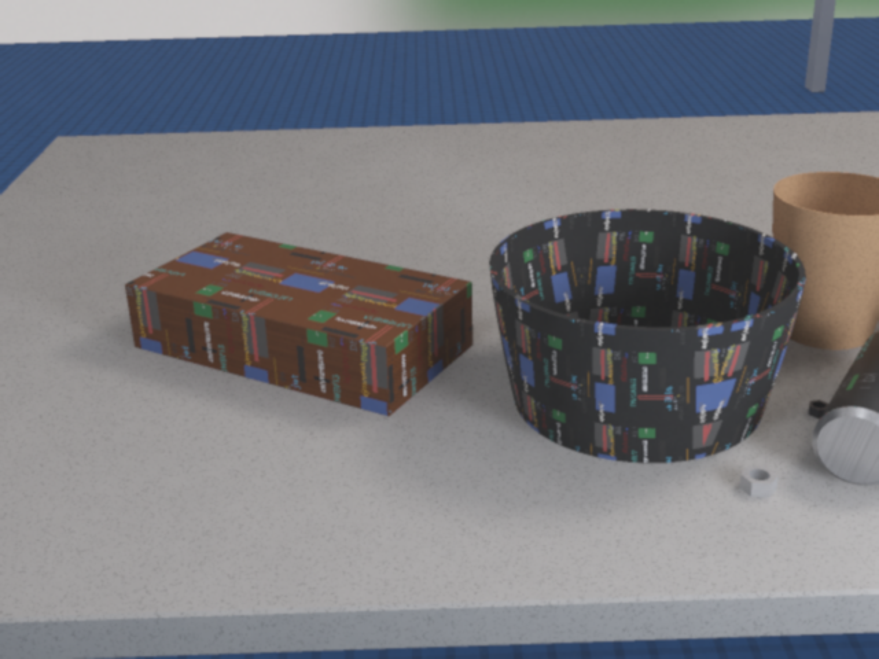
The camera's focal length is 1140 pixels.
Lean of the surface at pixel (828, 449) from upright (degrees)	0
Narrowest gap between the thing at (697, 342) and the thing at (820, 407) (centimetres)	2.7
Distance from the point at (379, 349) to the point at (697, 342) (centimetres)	21.3
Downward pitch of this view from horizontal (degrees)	26
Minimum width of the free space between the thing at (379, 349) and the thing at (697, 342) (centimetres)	4.3
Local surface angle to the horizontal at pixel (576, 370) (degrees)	81
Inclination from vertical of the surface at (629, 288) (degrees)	10
